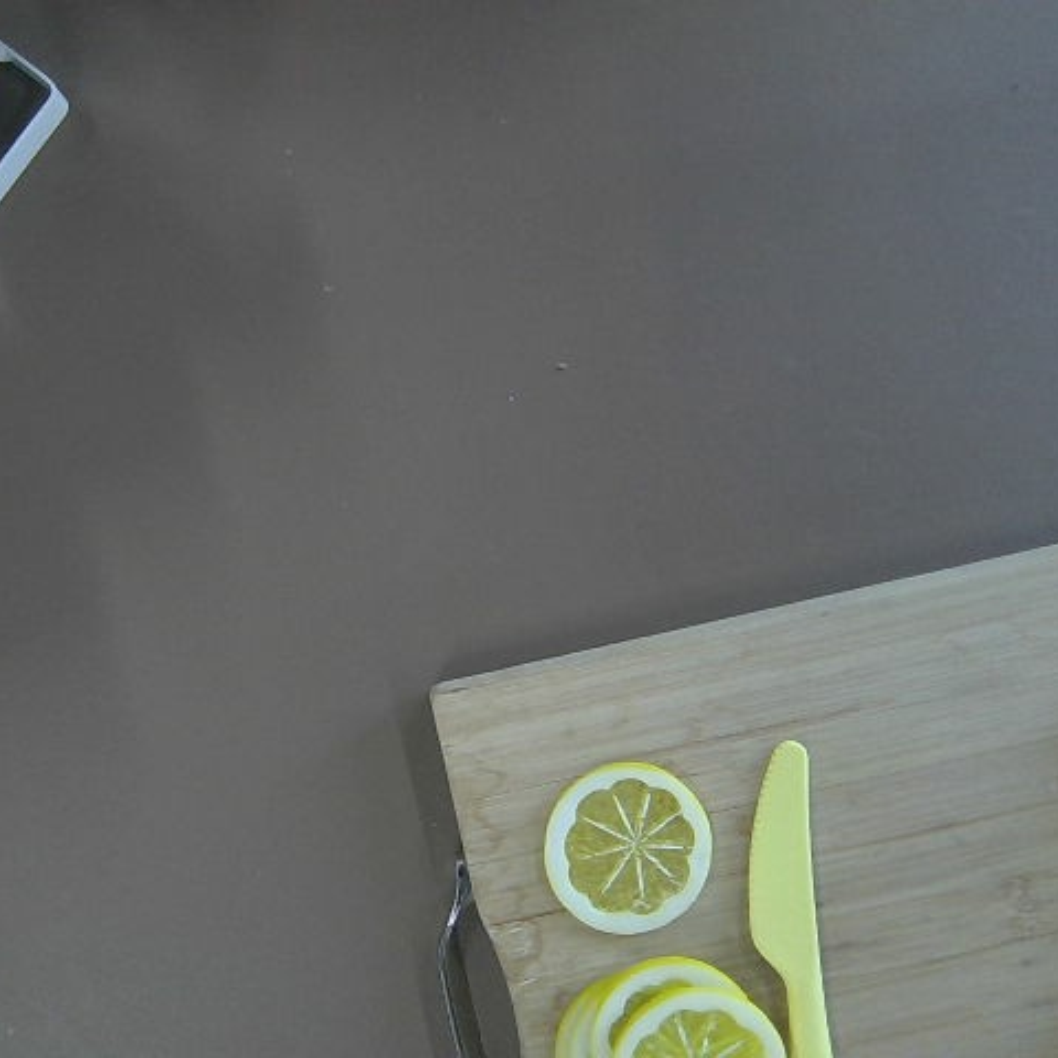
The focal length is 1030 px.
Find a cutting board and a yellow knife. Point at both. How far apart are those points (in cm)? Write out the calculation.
Cutting board: pixel (942, 695), depth ≈ 35.8 cm
Yellow knife: pixel (781, 847), depth ≈ 35.4 cm
Difference in the image plane ≈ 7.8 cm
Depth difference = 35.8 - 35.4 = 0.4 cm
Total distance = √(difference in the image plane² + depth difference²) = √(7.8² + 0.4²) = 7.8 cm
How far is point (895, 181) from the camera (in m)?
0.378
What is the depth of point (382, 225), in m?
0.379
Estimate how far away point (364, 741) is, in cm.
37.5
